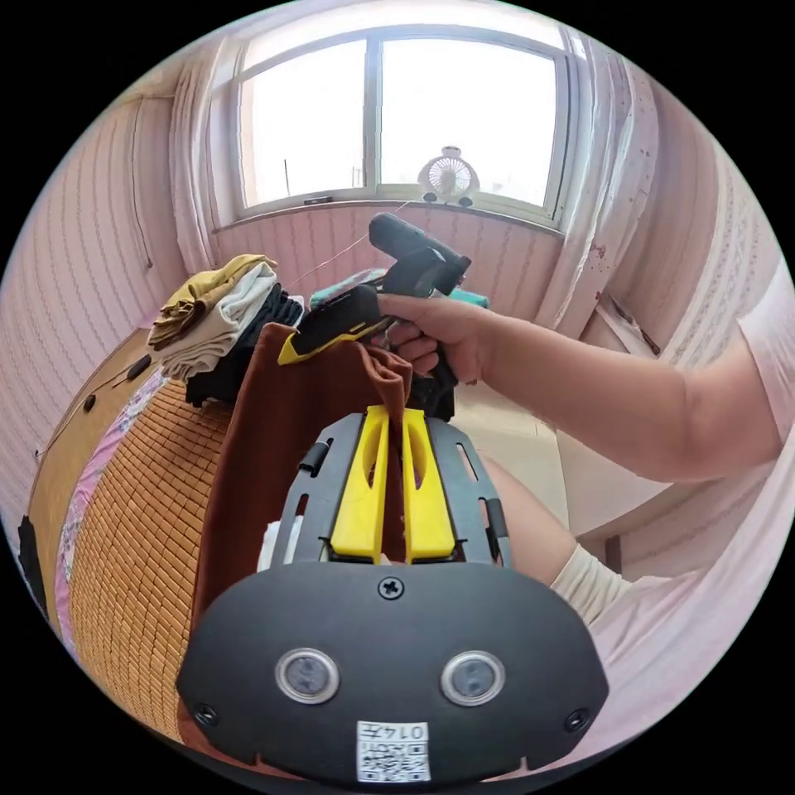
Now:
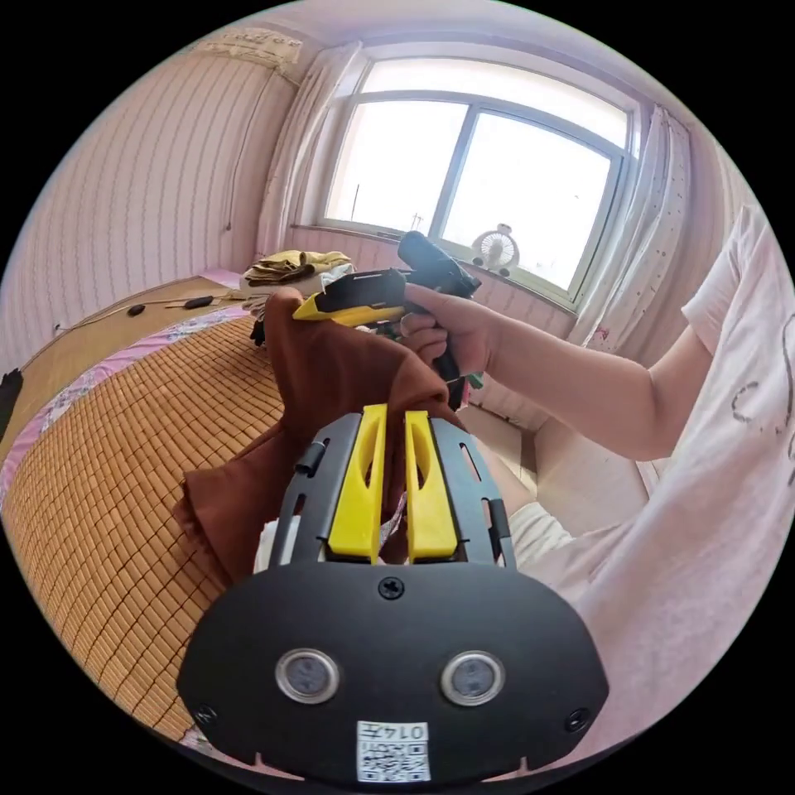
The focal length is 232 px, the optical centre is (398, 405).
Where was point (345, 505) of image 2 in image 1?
moved
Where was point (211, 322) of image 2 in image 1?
[153, 389]
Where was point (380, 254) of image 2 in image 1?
[314, 225]
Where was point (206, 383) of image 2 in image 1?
[164, 483]
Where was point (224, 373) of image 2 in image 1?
[175, 461]
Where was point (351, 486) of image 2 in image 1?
moved
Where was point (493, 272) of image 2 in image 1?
[452, 205]
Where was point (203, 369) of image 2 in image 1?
[156, 463]
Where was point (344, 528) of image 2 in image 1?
moved
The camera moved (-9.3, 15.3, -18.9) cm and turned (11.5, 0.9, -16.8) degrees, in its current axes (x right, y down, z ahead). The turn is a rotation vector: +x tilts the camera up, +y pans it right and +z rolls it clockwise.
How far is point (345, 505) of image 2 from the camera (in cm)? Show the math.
Match in image 1: it moved, so can't triangulate
Depth ≈ 7.1 cm
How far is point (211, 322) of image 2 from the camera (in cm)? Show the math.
Match in image 1: (153, 389)
Lens distortion: too large to triangulate
Depth ≈ 79.6 cm
